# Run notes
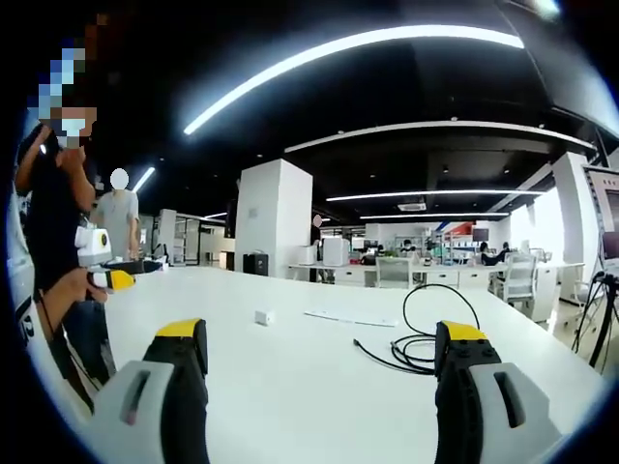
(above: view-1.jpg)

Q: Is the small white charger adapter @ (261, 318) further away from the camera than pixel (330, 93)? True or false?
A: False.
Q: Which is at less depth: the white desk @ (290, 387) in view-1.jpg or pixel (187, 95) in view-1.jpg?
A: The white desk @ (290, 387) in view-1.jpg.
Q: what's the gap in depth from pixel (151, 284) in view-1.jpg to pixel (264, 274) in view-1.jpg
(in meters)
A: Approx. 2.37 m.
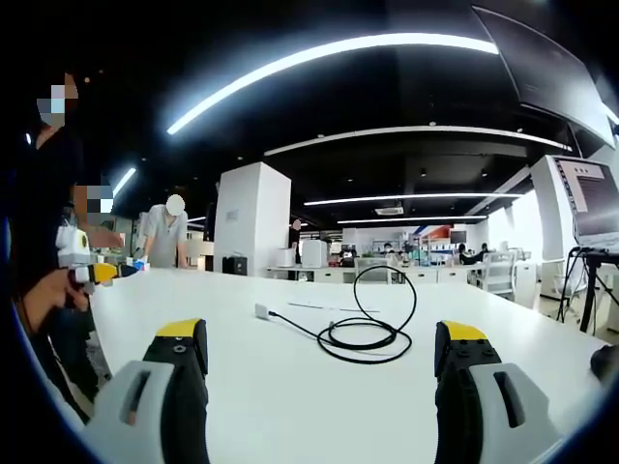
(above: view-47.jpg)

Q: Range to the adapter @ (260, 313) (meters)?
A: Approx. 0.49 m.
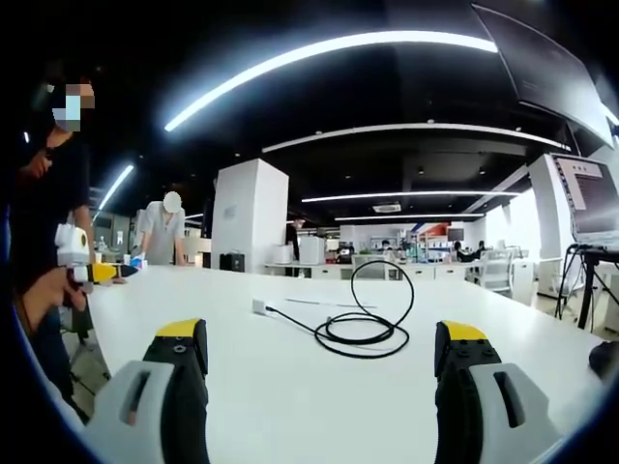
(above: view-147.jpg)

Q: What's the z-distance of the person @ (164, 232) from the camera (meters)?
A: Approx. 1.54 m.
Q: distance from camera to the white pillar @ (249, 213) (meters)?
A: Approx. 3.35 m.
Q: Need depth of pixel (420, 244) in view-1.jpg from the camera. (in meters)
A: Approx. 5.33 m.
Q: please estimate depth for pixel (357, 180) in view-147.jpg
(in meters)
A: Approx. 4.91 m.
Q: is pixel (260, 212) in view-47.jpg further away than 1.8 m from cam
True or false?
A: True.
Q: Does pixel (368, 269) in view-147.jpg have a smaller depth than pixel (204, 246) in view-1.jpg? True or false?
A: True.
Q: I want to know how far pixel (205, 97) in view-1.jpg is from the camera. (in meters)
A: Approx. 1.91 m.
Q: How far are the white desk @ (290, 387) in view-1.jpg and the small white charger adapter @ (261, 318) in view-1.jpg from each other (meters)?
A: Approx. 0.29 m.
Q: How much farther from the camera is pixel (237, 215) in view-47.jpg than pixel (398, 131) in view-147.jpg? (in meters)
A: 0.48 m.
